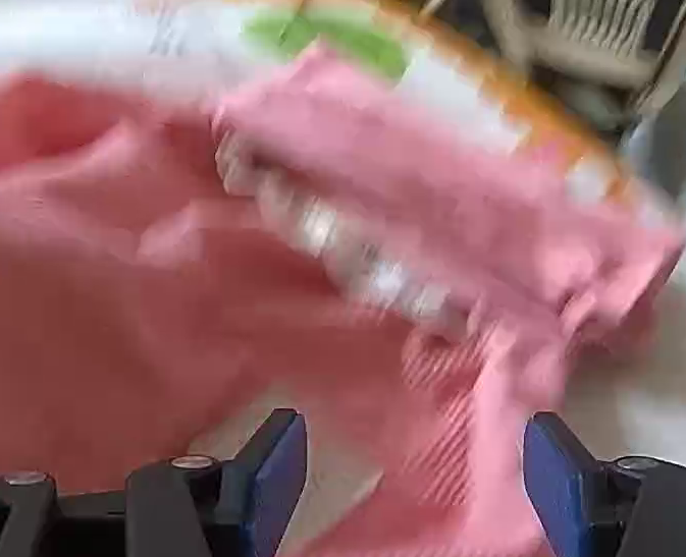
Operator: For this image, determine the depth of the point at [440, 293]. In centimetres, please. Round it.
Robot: 29
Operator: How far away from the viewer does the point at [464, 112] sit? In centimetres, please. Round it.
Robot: 49
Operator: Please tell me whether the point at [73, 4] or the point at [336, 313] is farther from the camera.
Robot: point at [73, 4]
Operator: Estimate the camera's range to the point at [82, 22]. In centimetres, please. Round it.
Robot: 48
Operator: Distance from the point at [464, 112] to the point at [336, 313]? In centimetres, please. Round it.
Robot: 26
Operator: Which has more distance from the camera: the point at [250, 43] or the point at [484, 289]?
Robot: point at [250, 43]
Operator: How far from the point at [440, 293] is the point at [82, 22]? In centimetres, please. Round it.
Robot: 33
